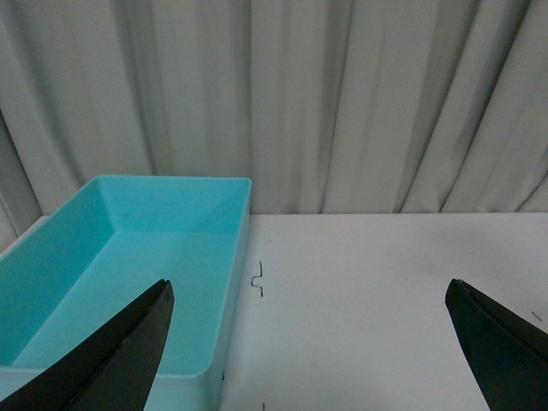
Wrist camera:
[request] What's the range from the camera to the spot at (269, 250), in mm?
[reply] 522 mm.
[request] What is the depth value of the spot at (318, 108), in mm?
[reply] 488 mm.
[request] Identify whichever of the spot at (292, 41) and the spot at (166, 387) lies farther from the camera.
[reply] The spot at (292, 41).
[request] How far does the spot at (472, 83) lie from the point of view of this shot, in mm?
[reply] 475 mm.
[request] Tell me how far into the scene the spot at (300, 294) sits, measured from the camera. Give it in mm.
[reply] 444 mm.
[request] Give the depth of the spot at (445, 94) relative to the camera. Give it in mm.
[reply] 493 mm.
